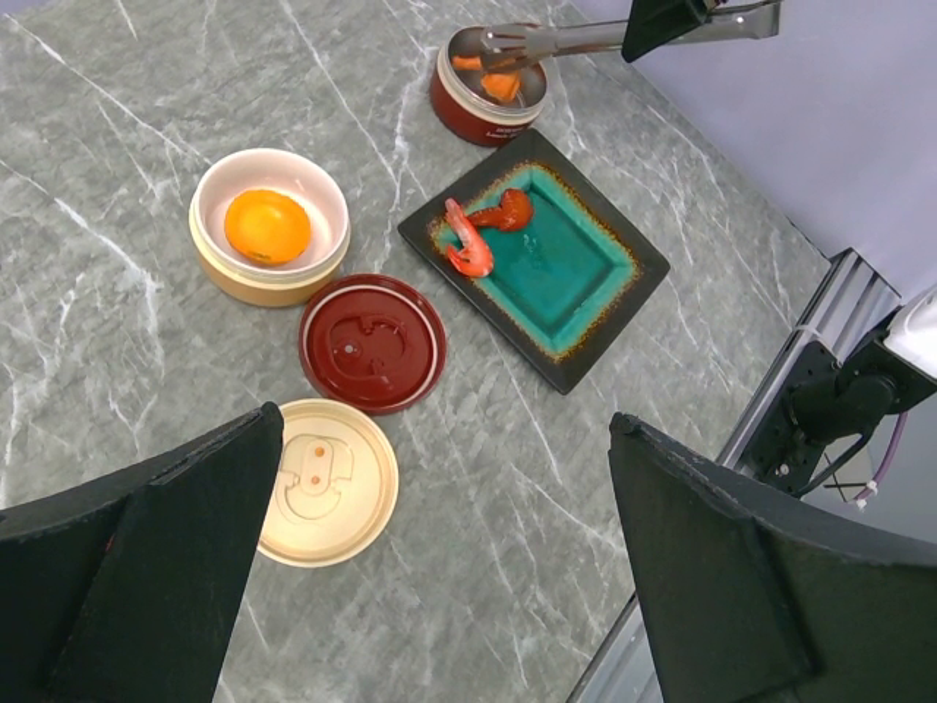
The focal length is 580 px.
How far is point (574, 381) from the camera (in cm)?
50.2
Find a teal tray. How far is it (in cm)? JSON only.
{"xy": [571, 279], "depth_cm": 55.5}
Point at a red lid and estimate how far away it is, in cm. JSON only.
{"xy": [372, 337], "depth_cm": 46.9}
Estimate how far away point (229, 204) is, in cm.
43.3
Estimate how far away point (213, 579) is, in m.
0.110
